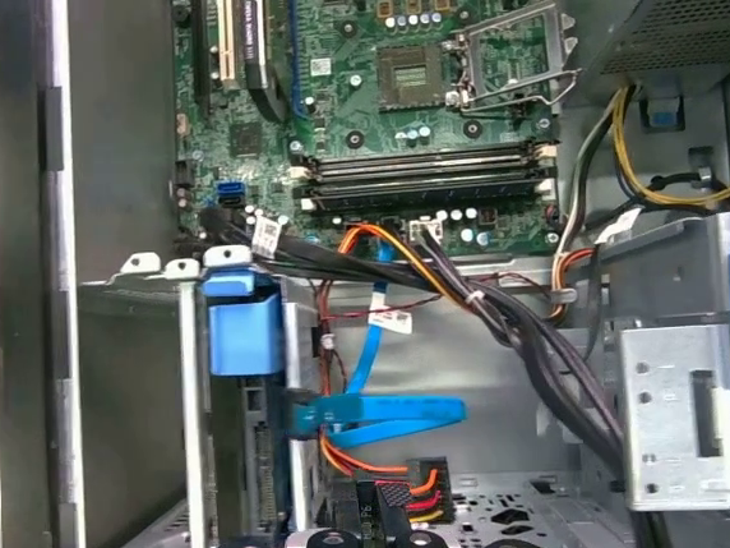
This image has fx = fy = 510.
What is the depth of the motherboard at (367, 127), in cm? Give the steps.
Actual span ~ 24.3 cm
Edges: (176, 127), (554, 127)
Apparent span = 554 - 176 = 378 px
Distance = focal length * actual span / apparent span = 510 * 24.3 / 378 = 32.8 cm
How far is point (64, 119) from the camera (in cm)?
18.5
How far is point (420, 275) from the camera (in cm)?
27.1
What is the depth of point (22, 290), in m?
0.178
